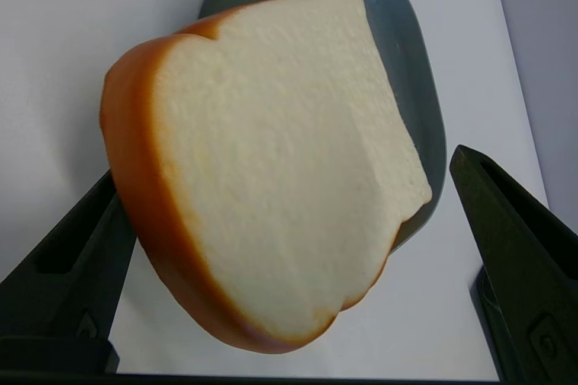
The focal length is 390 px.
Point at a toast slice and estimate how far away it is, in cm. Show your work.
Location: (265, 166)
Opposite edges: (211, 16), (325, 331)
Apparent span = sqrt((325 - 211)**2 + (331 - 16)**2) = 335 px
Actual span ~ 9.8 cm
Distance = focal length * actual span / apparent span = 390 * 9.8 / 335 = 11.4 cm
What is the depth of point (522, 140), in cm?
35.3
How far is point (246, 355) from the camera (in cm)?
17.0
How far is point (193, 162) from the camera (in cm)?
9.1
